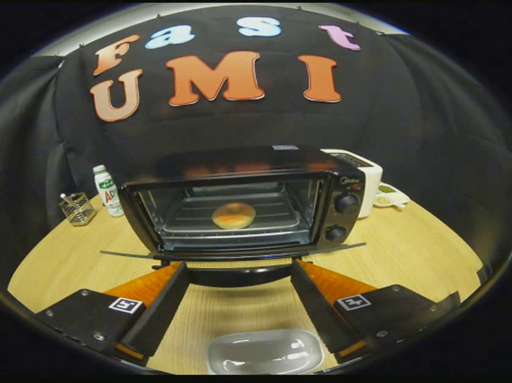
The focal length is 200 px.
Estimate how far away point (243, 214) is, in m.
0.325
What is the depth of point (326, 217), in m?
0.279
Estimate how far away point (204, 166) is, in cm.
31.3
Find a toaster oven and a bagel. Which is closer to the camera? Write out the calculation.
Toaster oven: at (292, 188), depth ≈ 41.4 cm
Bagel: at (235, 214), depth ≈ 32.6 cm
Comparison: 32.6 < 41.4
Answer: bagel
